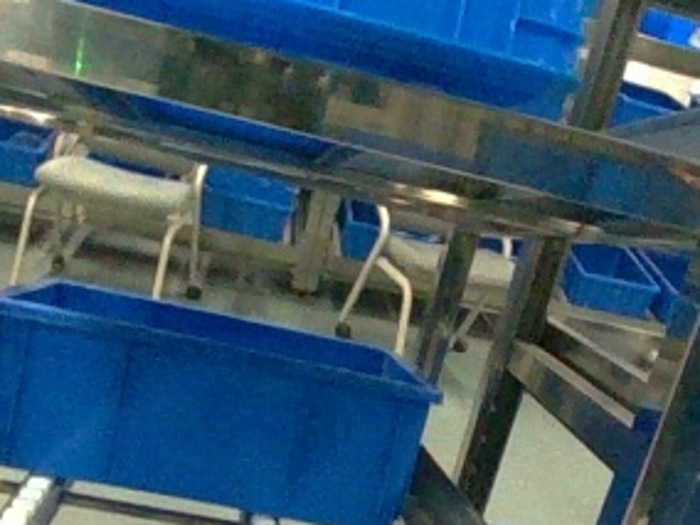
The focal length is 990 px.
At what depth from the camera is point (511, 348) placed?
1238mm

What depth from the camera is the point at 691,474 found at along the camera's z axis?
60.7 centimetres

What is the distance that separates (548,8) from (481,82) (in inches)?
2.05

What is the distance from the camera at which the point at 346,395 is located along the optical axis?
3.335 feet

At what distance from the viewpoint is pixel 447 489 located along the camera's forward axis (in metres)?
1.098

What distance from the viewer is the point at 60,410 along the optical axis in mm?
997

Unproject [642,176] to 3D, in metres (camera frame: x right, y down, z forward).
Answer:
(0.162, -0.047, 0.547)

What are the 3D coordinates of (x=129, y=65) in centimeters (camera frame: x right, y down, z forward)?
(-10.8, -9.6, 50.3)

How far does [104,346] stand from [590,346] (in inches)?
21.13

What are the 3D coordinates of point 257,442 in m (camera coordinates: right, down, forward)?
(-0.094, 0.188, 1.015)

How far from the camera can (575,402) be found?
1014 millimetres

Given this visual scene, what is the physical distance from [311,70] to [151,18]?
0.332ft

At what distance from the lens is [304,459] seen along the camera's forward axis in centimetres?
102.1

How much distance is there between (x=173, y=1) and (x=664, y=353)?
14.23 inches

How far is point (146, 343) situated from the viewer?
3.263ft

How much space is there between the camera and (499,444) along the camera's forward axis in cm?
130.2
